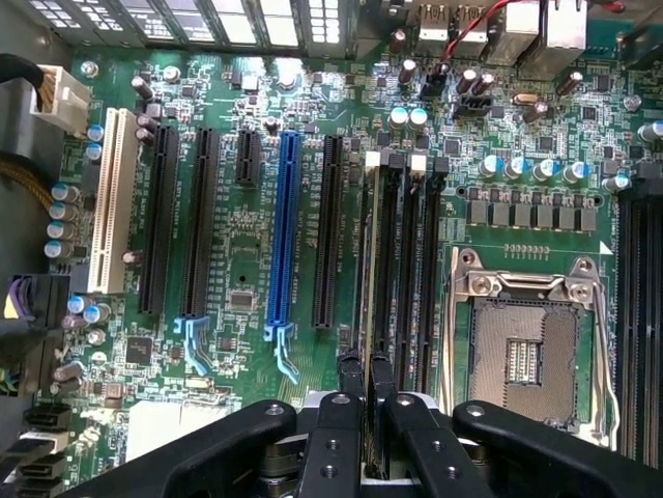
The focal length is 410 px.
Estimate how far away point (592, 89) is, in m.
0.200
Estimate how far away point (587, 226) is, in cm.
18.9
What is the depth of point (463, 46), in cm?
19.1
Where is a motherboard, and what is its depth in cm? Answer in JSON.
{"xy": [309, 212], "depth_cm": 19.8}
